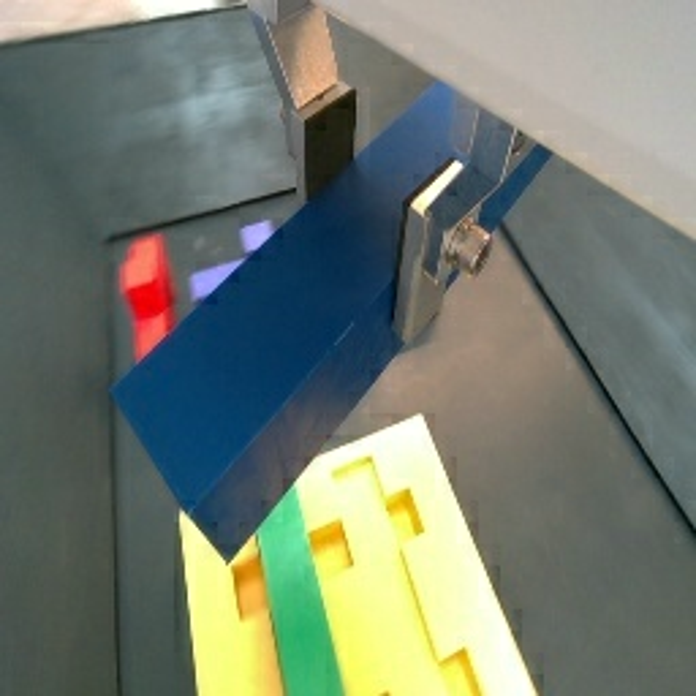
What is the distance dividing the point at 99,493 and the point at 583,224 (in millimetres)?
621

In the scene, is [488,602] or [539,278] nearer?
[488,602]

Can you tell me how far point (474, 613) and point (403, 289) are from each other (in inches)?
10.59

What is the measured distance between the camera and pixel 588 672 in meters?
0.359

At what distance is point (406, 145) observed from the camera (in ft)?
0.555

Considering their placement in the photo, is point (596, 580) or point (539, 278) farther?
point (539, 278)

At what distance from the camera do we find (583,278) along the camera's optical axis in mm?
529

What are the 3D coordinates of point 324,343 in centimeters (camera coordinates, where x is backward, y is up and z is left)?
(-12.8, 0.2, 0.4)

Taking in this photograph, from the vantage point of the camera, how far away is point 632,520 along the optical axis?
42.0cm

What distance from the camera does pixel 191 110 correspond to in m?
0.585

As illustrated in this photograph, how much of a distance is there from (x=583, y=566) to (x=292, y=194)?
19.96 inches

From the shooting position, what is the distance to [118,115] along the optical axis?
56.3cm

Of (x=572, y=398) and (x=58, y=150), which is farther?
(x=58, y=150)

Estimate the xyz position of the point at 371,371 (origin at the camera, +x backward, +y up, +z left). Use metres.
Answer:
(-0.158, -0.006, -0.012)

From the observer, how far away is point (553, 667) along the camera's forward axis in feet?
1.181

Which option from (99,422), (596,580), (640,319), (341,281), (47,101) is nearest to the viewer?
(341,281)

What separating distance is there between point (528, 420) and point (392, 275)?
39.0cm

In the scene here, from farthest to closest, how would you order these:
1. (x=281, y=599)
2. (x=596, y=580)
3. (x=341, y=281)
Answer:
(x=596, y=580), (x=281, y=599), (x=341, y=281)

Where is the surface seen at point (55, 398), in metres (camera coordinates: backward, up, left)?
(-0.413, -0.035, 0.278)

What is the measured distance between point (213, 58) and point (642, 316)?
23.36 inches

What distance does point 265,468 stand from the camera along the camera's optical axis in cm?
12.6

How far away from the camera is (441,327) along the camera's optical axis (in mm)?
527

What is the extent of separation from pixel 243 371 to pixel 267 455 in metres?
0.020
